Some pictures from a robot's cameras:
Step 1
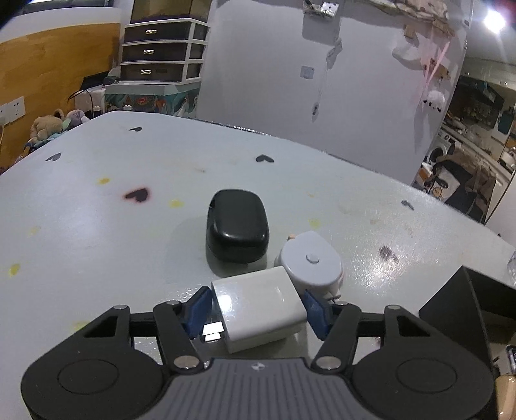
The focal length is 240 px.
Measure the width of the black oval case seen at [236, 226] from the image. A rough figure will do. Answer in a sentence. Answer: A grasp on the black oval case seen at [236, 226] requires a jaw opening of about 5 centimetres.
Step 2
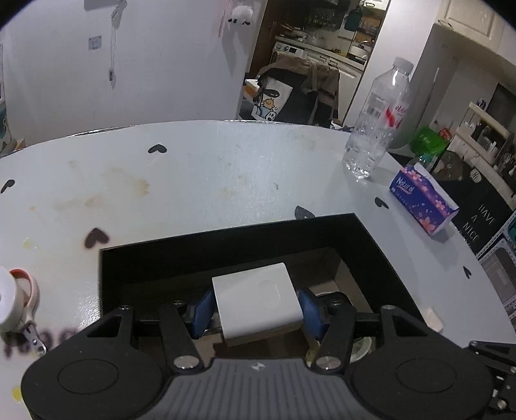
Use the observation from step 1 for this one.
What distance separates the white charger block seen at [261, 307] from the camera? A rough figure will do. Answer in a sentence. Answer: Looking through the camera, the white charger block seen at [261, 307] is about 14 centimetres away.
